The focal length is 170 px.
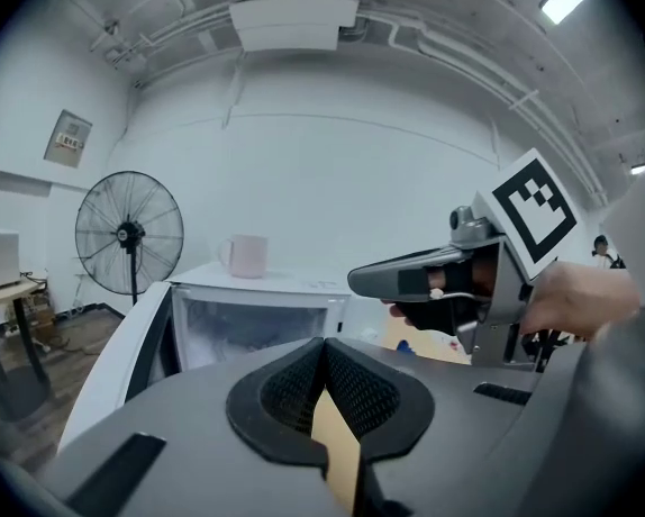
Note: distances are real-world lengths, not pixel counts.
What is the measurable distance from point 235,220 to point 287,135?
752 mm

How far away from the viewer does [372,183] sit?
44.29 inches

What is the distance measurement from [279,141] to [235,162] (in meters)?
0.37

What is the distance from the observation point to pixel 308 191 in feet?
3.70

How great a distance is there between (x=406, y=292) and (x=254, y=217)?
120.6 centimetres

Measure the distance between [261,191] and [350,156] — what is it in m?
0.69

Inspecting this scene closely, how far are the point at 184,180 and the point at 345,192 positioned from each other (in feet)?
4.35

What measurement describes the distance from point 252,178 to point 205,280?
3.526ft

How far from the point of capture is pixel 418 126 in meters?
1.07

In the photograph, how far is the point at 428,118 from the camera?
3.468ft

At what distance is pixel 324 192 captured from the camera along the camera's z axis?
1.13 metres

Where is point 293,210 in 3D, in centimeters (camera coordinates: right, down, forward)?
(-19.8, -33.1, 113.8)

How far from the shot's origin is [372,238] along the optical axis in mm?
1159

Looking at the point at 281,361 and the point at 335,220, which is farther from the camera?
the point at 335,220

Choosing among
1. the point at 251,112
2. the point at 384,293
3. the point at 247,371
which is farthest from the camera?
the point at 251,112

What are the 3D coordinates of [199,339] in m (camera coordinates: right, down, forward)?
(-0.308, 0.208, 0.350)

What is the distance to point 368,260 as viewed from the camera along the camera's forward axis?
117.3cm

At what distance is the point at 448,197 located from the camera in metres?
1.13

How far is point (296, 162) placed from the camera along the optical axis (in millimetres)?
1109

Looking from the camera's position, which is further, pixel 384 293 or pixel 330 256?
pixel 330 256

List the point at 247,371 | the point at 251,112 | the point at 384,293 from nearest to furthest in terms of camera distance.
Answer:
the point at 247,371 < the point at 384,293 < the point at 251,112

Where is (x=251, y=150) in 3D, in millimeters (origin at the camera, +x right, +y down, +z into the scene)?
(-542, -823, 1096)

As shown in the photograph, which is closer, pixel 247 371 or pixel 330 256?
pixel 247 371
